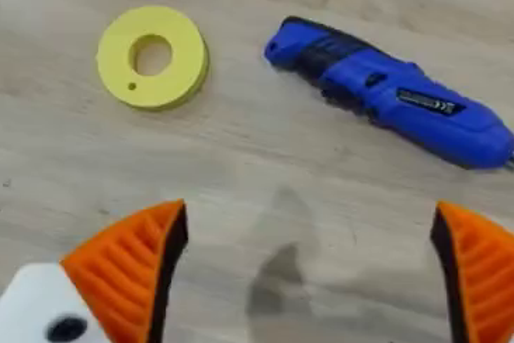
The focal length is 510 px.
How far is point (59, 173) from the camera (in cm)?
42.7
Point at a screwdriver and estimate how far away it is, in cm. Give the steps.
Location: (393, 92)
Endpoints: (389, 129), (419, 69)
Apparent span = sqrt((419 - 389)**2 + (129 - 69)**2) = 67 px
Real span ~ 5.1 cm
Distance = focal length * real span / apparent span = 510 * 5.1 / 67 = 38.8 cm
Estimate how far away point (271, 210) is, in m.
0.416
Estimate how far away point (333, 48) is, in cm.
39.9
